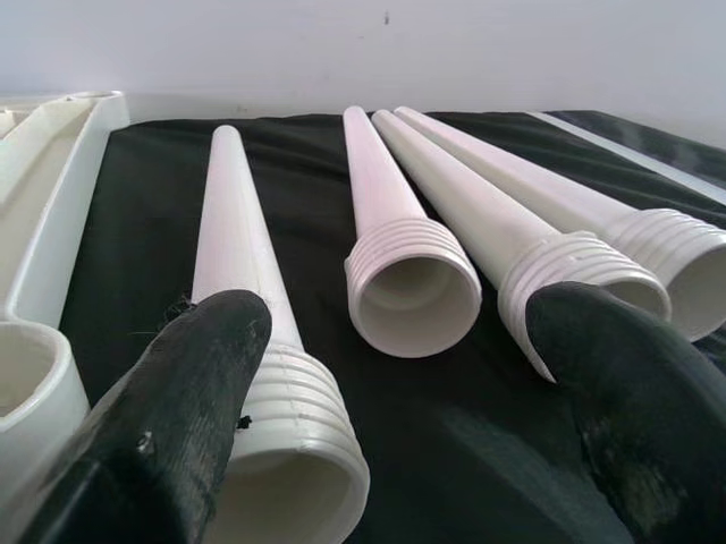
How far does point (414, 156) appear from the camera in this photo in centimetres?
35.1

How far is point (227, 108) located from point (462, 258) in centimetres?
47.3

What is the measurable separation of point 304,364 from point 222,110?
1.692 feet

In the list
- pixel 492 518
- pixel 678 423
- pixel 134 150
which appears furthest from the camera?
pixel 134 150

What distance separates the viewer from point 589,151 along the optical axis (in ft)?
1.630

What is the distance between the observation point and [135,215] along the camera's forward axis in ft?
1.110

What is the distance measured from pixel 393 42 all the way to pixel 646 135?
348 millimetres

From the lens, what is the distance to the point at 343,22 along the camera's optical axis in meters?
0.554

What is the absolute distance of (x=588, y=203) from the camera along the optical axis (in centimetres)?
23.5

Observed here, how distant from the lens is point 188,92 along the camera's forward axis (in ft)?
1.806

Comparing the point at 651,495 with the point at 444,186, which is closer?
the point at 651,495

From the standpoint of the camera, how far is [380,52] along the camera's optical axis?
0.574m

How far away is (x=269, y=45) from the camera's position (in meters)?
0.549

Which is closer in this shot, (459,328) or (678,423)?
(678,423)

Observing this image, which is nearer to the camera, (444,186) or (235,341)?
(235,341)

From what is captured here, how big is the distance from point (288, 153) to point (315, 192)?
8.8cm

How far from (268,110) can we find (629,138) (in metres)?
0.458

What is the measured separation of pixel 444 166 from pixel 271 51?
1.139ft

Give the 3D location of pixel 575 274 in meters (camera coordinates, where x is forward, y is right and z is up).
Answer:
(0.171, 0.080, -0.004)

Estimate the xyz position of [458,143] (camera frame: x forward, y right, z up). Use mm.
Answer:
(360, 76, 95)

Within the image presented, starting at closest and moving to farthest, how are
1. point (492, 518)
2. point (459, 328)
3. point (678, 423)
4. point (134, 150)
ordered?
point (678, 423) < point (492, 518) < point (459, 328) < point (134, 150)

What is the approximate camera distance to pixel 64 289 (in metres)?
0.241

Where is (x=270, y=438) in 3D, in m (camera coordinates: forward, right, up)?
(0.101, -0.021, -0.039)
